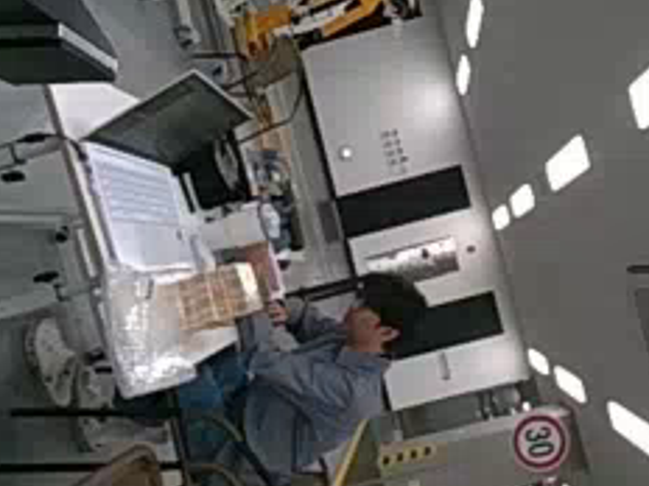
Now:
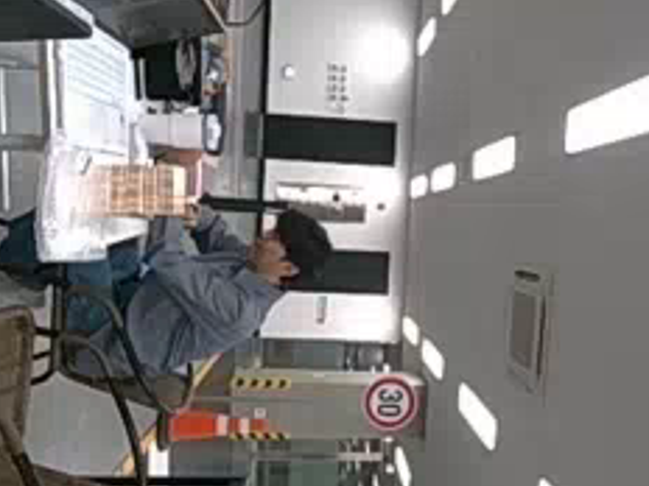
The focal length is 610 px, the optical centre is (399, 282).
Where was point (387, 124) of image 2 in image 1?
[452, 169]
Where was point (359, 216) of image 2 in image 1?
[453, 265]
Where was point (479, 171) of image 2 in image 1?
[556, 181]
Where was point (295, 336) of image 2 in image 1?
[426, 400]
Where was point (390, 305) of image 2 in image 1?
[510, 343]
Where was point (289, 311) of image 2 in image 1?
[413, 377]
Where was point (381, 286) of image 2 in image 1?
[495, 326]
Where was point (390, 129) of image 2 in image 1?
[456, 173]
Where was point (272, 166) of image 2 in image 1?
[356, 244]
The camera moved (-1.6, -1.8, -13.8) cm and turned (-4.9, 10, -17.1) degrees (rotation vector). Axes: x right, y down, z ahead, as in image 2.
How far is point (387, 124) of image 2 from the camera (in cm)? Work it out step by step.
In image 1: (452, 169)
Lens distortion: small
With the camera's turn undone = (452, 169) rotated by (4.9, -10, 17.1) degrees = (386, 121)
Shift in y = 121 − 124 = -3 px, too small to triangulate
Depth by eye ≈ 819.8 cm
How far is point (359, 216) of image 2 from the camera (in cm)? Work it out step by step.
In image 1: (453, 265)
Lens distortion: small
With the camera's turn undone = (453, 265) rotated by (4.9, -10, 17.1) degrees = (358, 214)
Shift in y = 214 − 216 = -2 px, too small to triangulate
Depth by eye ≈ 817.3 cm
